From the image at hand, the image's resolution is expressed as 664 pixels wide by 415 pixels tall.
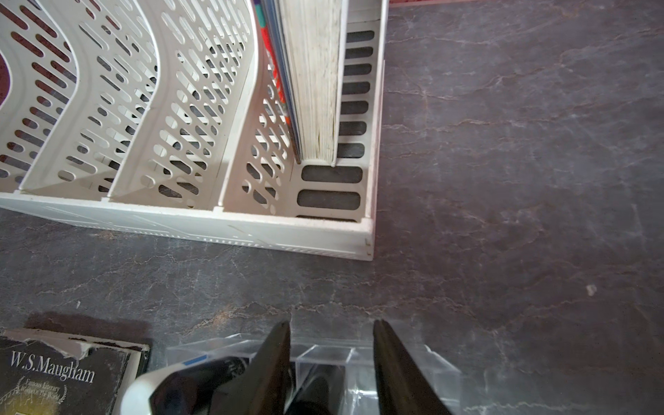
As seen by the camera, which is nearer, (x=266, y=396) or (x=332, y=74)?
(x=266, y=396)

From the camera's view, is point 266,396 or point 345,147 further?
point 345,147

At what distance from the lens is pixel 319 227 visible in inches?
4.44

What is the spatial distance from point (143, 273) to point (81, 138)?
12.0cm

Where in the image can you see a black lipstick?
(312, 395)

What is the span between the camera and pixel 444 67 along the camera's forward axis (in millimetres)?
237

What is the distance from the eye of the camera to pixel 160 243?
230 mm

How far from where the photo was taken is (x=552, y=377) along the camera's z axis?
14.6 cm

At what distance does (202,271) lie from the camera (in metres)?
0.212

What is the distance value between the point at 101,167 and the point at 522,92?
38.6cm

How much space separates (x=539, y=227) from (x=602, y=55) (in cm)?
17.1

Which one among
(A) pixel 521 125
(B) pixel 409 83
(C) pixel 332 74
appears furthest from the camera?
(B) pixel 409 83

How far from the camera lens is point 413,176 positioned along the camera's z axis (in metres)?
0.206

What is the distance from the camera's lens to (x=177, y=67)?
184 millimetres

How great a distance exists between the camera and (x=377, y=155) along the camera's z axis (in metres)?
0.130

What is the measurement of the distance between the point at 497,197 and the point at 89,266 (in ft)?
1.272

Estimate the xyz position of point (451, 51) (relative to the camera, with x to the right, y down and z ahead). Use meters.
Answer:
(0.129, -0.147, 0.242)

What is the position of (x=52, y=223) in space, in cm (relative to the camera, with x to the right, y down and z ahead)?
(-31.5, 2.2, 26.6)
